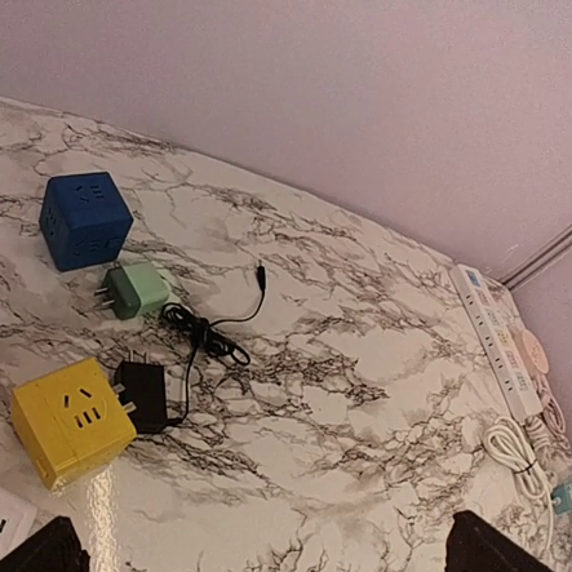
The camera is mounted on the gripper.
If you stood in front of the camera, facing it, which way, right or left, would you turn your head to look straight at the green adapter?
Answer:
right
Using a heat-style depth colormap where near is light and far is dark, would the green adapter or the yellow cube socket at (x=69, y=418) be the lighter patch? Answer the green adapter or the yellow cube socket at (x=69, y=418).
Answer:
the yellow cube socket
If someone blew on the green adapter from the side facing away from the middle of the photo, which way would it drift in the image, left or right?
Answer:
right
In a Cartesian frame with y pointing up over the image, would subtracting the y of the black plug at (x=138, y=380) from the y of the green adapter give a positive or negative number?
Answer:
positive
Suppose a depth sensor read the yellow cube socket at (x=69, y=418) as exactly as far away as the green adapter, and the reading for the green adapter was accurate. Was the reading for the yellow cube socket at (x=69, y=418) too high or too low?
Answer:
too high
